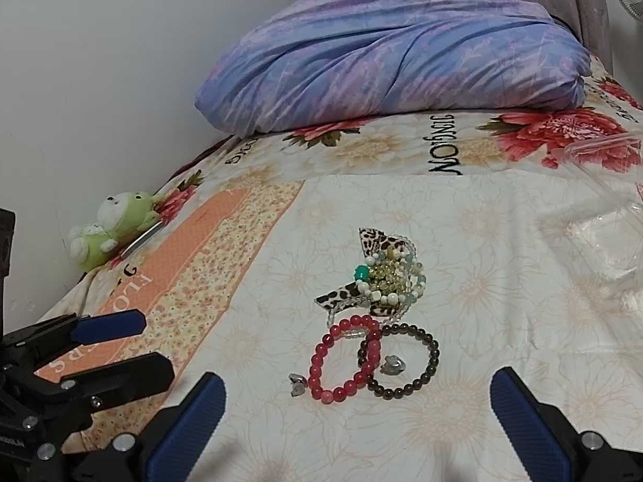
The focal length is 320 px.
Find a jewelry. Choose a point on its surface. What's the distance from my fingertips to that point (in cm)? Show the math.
Where the fingertips would meet: at (360, 372), depth ≈ 12.9 cm
Jewelry: at (363, 322), depth ≈ 27.0 cm
Forward = object depth − fingertip depth = 27.0 − 12.9 = 14.1 cm
Right of the fingertips ≈ 0.4 cm
Down from the fingertips ≈ -0.3 cm
Total distance = √(forward² + right² + down²) = √(14.1² + 0.4² + (-0.3)²) = 14.1 cm
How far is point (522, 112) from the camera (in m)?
0.470
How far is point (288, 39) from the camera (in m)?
0.551
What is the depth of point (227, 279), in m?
0.359
